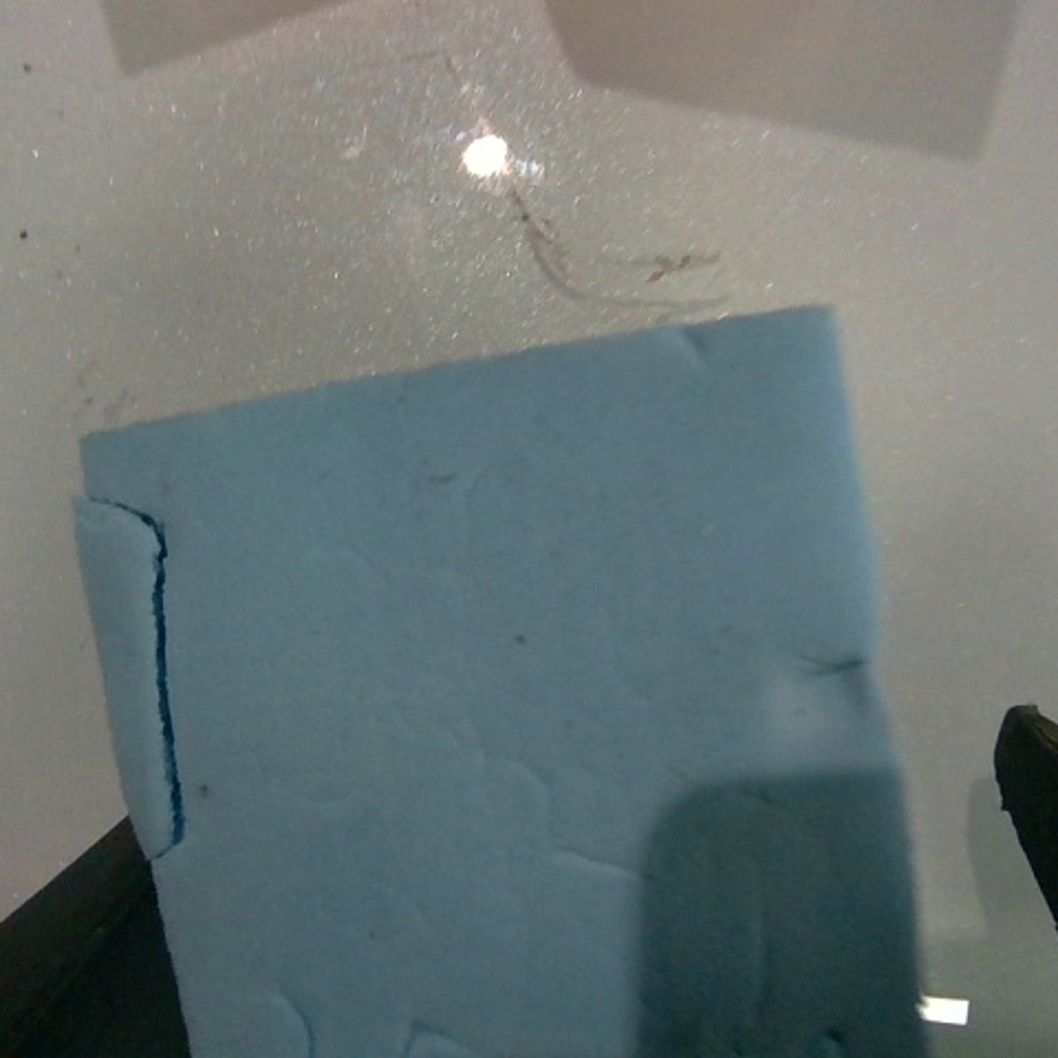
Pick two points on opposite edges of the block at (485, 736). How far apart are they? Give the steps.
Real size ~ 5.8 cm
Edge pixels: (125, 787), (875, 681)
Size in the image = sqrt((875 - 125)**2 + (787 - 681)**2) = 757 px
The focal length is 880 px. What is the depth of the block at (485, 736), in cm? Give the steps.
Depth = focal length * real size / size in the image = 880 * 5.8 / 757 = 6.7 cm
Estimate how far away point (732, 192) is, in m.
0.127
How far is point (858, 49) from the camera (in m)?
0.125
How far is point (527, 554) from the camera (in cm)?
6.4
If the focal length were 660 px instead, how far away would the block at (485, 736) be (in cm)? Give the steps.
Depth = focal length * real size / size in the image = 660 * 5.8 / 757 = 5.1 cm
